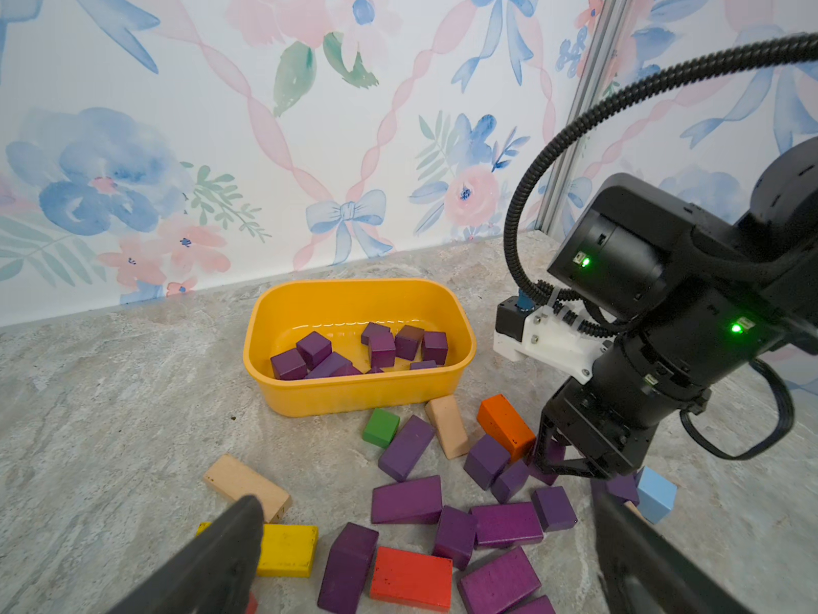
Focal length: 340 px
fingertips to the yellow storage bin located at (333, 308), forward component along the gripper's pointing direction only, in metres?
0.348 metres.
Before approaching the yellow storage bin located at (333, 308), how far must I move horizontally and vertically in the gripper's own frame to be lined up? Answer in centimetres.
It's 12.9 centimetres left and 11.5 centimetres down in the gripper's frame.
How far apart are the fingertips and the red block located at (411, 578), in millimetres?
Something like 213 millimetres.
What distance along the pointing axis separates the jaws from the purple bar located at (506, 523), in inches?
Something like 4.9 inches.
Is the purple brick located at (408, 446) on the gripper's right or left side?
Left, no doubt.
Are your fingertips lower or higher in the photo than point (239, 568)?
In the photo, the fingertips appear higher than point (239, 568).
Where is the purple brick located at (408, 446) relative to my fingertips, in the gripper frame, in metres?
Measured from the fingertips in the gripper's own frame, the purple brick located at (408, 446) lies 0.022 metres left, 0.176 metres down and 0.184 metres forward.
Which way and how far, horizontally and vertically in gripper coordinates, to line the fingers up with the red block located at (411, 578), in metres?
In the gripper's own frame, pointing the fingers straight at the red block located at (411, 578) calls for a shift of 0.014 metres left and 0.196 metres down.
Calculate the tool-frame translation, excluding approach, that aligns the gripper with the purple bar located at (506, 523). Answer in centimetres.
Aligning the claw with the purple bar located at (506, 523) in the end effector's frame takes 6.6 centimetres right and 19.9 centimetres down.
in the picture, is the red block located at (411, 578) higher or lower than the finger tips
The red block located at (411, 578) is lower in the picture.
